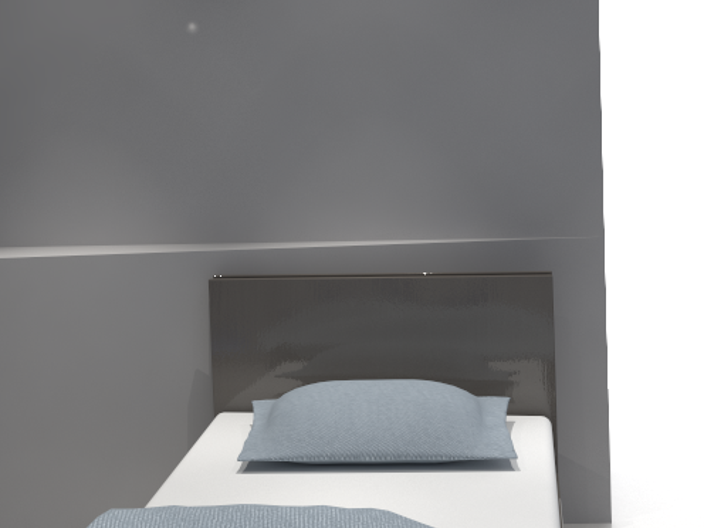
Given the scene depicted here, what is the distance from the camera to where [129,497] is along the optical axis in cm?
407

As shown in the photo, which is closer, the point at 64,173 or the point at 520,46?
the point at 520,46

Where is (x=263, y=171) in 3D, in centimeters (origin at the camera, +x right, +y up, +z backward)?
(-28, 30, -400)

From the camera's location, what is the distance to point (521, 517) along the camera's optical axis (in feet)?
9.76

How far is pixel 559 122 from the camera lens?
3.86 metres

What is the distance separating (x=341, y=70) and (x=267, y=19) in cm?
28

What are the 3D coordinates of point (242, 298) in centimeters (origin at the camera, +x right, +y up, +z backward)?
(-34, -11, -385)

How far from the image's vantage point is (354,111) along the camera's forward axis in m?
3.93

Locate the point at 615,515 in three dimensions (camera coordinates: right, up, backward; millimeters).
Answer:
(823, -788, -4115)

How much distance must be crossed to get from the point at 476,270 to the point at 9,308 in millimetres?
1478

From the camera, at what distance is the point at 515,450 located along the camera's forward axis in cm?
344

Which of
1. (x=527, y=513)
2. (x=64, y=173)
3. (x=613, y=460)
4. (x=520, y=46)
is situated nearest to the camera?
(x=527, y=513)

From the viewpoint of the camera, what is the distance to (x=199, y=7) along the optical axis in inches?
155

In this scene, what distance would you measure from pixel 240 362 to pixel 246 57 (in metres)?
0.96

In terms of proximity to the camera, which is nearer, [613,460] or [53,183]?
[53,183]

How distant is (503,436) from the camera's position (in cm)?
339

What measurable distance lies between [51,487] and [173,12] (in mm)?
1583

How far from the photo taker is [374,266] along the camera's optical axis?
3.93 metres

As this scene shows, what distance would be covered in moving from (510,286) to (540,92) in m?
0.60

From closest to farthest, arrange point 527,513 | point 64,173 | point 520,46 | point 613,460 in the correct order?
1. point 527,513
2. point 520,46
3. point 64,173
4. point 613,460

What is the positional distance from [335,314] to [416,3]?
98cm

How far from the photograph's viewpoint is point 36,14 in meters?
4.01
